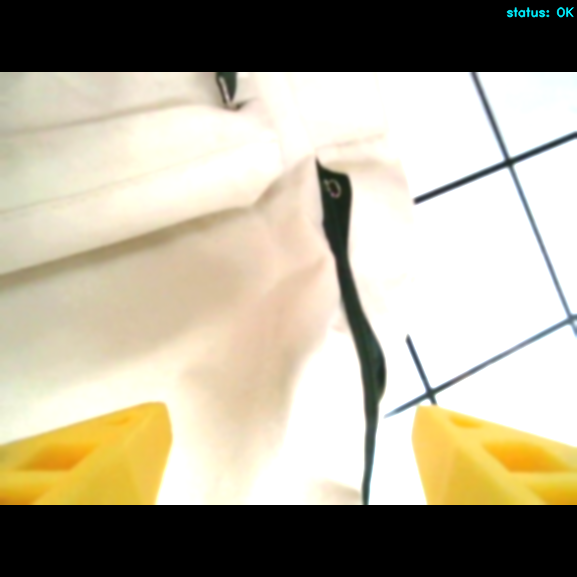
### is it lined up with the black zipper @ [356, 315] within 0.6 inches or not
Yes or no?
No

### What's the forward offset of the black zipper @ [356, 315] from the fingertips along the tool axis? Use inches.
3 inches

